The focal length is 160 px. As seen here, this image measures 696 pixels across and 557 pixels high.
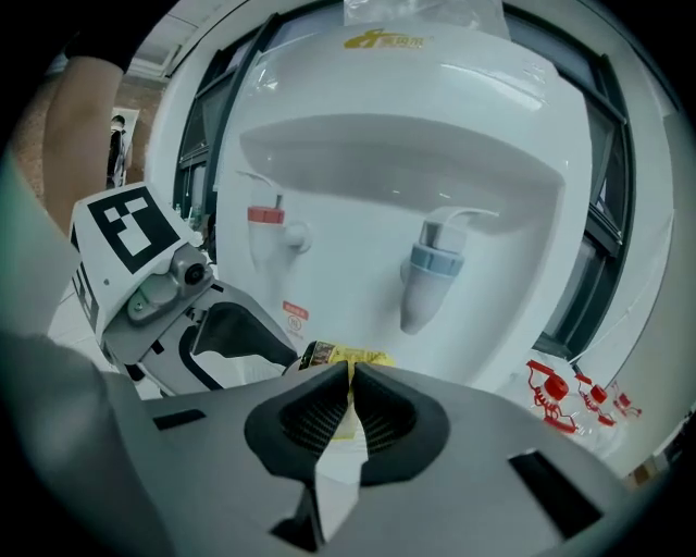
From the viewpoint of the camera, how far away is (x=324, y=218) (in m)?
0.140

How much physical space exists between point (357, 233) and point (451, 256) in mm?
84

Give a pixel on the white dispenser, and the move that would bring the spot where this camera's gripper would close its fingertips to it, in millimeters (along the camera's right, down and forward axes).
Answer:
(435, 164), offset (65, -132, -16)

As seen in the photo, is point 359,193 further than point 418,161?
Yes

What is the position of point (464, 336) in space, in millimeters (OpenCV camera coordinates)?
(96, 47, 118)

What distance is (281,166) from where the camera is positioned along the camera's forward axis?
5.21 inches

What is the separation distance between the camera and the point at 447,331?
126mm

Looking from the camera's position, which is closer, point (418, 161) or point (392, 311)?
point (418, 161)

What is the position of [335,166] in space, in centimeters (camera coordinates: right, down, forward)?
(-1.2, -9.3, 11.8)

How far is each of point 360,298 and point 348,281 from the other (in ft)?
0.066

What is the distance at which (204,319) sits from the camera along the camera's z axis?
0.111 m

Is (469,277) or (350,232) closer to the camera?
(469,277)

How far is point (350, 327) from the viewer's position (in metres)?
0.171

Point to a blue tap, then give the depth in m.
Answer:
(430, 277), 0.070 m

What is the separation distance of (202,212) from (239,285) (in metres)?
1.200

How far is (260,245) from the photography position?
0.103 meters

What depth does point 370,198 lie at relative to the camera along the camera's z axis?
12.1 cm

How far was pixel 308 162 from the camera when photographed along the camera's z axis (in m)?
0.124

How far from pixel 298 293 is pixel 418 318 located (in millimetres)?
137
